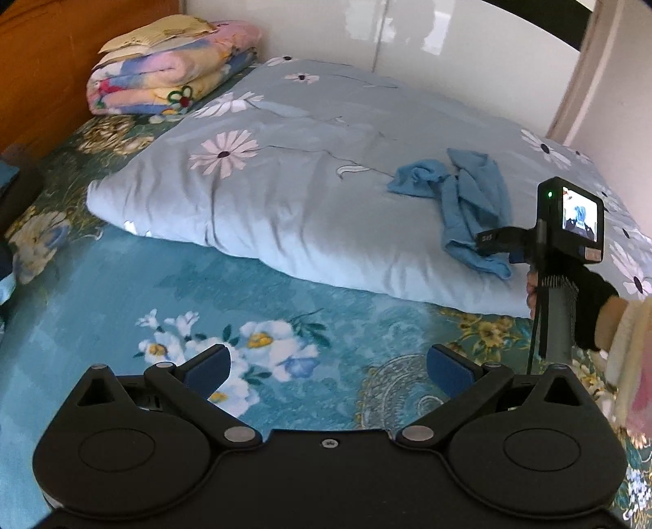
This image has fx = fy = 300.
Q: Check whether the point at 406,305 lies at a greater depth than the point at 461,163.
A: No
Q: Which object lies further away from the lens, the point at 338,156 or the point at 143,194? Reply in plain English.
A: The point at 338,156 is deeper.
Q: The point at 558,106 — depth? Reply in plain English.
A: Approximately 111.9 centimetres.
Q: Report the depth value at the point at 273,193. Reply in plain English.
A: Approximately 43.1 centimetres.
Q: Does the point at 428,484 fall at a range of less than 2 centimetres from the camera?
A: No
